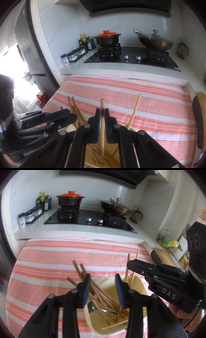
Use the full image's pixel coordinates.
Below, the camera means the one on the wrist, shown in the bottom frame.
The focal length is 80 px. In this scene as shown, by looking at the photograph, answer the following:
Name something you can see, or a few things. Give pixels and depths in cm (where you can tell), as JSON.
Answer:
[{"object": "striped cloth", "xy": [51, 263], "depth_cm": 29.6}, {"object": "black stove", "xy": [89, 222], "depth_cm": 54.8}, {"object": "metal spoon", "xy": [91, 306]}, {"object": "orange-lidded pot", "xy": [70, 200], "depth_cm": 46.1}, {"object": "glass-lidded wok", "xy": [116, 206]}]

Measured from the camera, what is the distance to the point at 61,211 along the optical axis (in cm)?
51.1

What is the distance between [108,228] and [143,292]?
1.575 ft

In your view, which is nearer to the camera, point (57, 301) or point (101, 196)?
point (57, 301)

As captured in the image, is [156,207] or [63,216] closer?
[63,216]

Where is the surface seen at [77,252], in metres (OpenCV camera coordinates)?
(-0.123, -0.014, 0.382)

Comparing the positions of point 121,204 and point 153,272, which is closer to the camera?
point 153,272

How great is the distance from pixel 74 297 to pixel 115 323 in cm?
22.8

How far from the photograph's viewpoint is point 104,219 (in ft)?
2.13

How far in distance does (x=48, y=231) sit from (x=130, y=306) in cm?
49.3

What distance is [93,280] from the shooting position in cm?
17.5

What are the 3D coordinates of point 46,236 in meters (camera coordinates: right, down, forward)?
(-0.336, -0.116, 0.379)

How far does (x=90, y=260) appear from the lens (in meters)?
0.37

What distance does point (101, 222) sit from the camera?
55.9 centimetres

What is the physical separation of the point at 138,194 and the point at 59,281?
1233 millimetres

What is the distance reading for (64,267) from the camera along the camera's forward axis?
0.995 feet

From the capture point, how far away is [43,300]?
0.603 ft

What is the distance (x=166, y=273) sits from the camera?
117 millimetres
